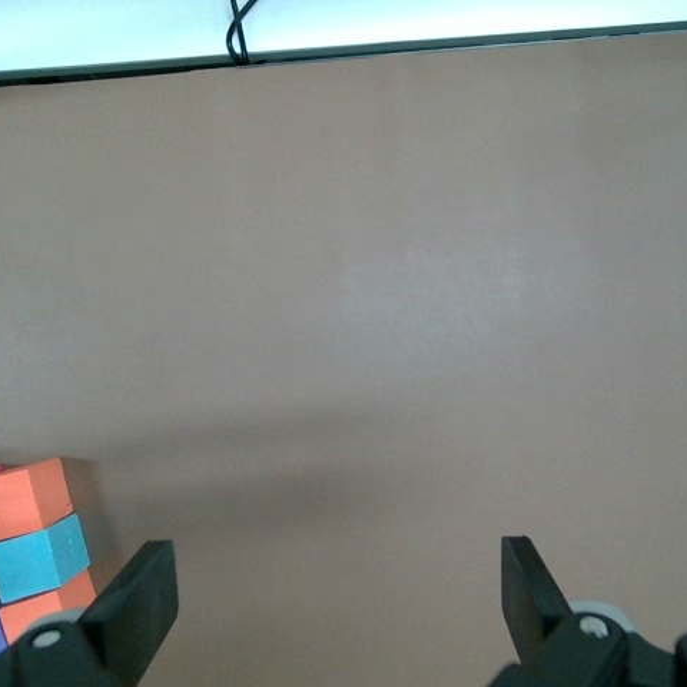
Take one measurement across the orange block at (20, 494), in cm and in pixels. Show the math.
Real span ≈ 6.5 cm
Opposite edges: (13, 468), (30, 532)
Span in the image = √((30 - 13)² + (532 - 468)²) = 66 px
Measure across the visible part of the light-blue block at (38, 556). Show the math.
Real span ≈ 5.7 cm
Opposite edges: (30, 534), (51, 589)
Span in the image = √((51 - 30)² + (589 - 534)²) = 59 px
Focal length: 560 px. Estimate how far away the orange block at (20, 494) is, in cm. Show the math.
Depth = focal length · real span / span in the image = 560 · 6.5 / 66 = 55.2 cm
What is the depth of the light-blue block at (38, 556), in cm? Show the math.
Depth = focal length · real span / span in the image = 560 · 5.7 / 59 = 54.1 cm
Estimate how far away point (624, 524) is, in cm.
61.0
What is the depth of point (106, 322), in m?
0.600
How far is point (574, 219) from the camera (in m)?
0.611
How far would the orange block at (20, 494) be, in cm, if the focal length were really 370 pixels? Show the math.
Depth = focal length · real span / span in the image = 370 · 6.5 / 66 = 36.4 cm
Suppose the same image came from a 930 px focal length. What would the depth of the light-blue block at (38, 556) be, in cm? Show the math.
Depth = focal length · real span / span in the image = 930 · 5.7 / 59 = 89.8 cm
